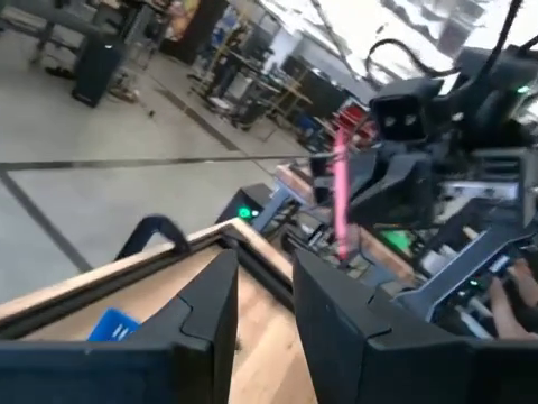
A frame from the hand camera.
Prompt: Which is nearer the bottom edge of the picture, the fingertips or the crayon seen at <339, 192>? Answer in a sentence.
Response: The fingertips are nearer the bottom of the picture than the crayon seen at <339, 192>.

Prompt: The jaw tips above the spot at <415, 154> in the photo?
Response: No.

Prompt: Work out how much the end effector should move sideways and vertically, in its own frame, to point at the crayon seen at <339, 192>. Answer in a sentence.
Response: In the gripper frame, pointing the fingers straight at the crayon seen at <339, 192> calls for a shift of 2.5 inches right and 1.0 inches down.

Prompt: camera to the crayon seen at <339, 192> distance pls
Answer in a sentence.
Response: The camera sees the crayon seen at <339, 192> at a depth of 10.3 inches.

